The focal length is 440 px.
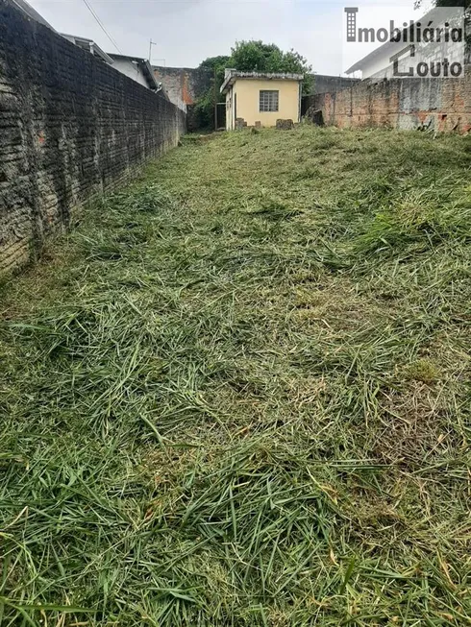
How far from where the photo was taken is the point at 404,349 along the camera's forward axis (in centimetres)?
231

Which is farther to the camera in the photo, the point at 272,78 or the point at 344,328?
the point at 272,78

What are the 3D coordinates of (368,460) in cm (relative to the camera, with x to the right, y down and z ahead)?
(53, 59, 175)

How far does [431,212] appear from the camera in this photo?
142 inches

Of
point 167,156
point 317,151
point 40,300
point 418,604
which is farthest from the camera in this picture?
point 167,156

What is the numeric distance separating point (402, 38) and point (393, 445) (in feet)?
59.9

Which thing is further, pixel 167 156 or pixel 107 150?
pixel 167 156

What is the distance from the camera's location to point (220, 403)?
82.3 inches

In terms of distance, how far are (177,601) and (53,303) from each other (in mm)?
2125

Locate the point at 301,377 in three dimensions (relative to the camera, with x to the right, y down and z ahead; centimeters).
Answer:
(33, 33, 221)

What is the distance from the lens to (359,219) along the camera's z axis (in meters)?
4.11

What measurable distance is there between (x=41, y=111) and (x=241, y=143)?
10482mm

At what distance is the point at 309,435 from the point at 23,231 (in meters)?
2.86

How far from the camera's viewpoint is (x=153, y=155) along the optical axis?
448 inches

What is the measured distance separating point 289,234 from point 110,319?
6.48ft

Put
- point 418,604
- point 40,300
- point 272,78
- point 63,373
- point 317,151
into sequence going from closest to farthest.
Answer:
point 418,604 → point 63,373 → point 40,300 → point 317,151 → point 272,78

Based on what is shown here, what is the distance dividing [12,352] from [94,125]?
4.35 metres

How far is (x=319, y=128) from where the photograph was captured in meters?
13.7

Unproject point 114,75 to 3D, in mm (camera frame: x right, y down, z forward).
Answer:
(-1923, -3800, 6949)

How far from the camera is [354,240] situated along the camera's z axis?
12.1 ft

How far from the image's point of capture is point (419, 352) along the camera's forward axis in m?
2.32

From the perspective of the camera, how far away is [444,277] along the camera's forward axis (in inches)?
113

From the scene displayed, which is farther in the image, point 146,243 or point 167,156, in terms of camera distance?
point 167,156
